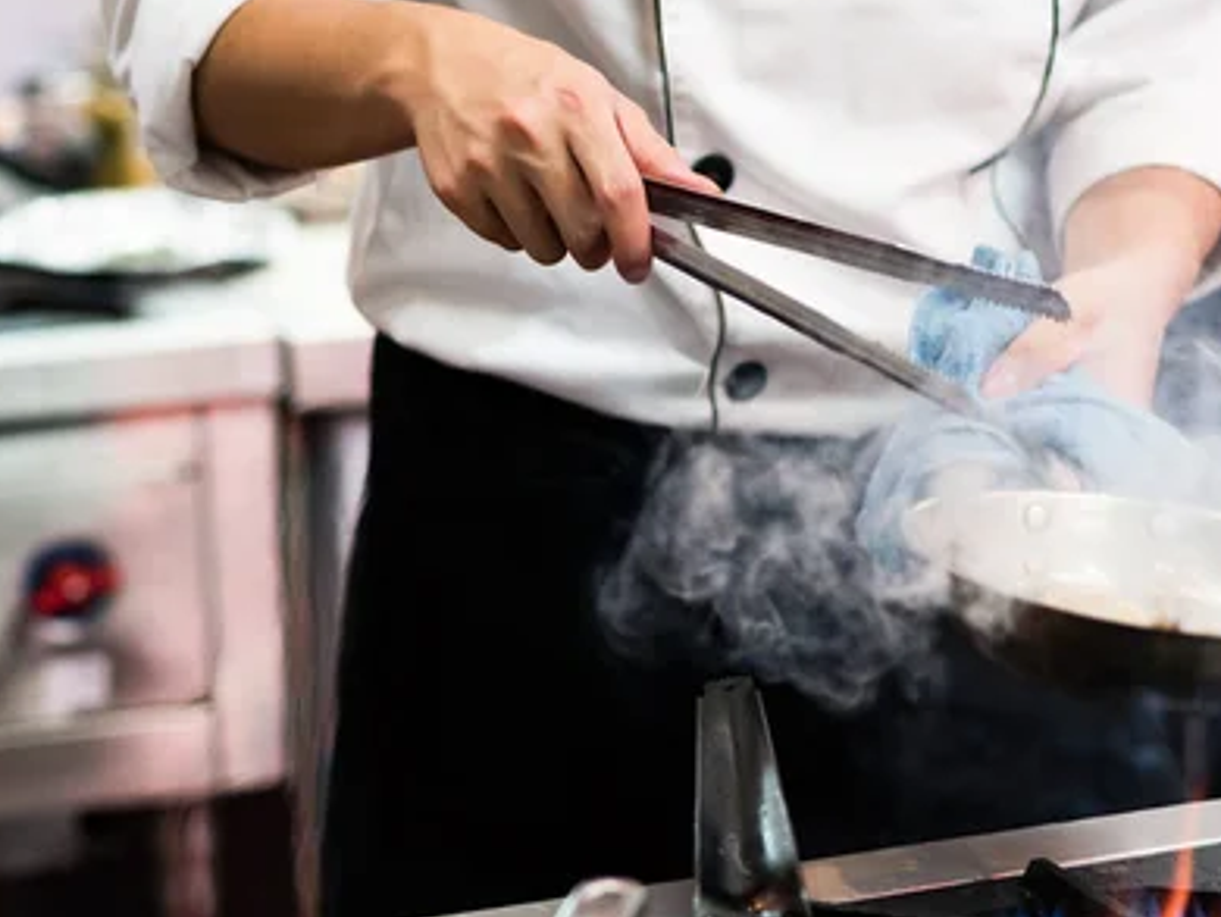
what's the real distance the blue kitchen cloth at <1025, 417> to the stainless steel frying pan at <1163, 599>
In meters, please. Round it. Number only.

0.1

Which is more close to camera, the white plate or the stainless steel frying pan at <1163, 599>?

stainless steel frying pan

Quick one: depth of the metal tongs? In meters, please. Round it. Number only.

1.9

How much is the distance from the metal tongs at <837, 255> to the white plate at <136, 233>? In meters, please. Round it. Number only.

1.5

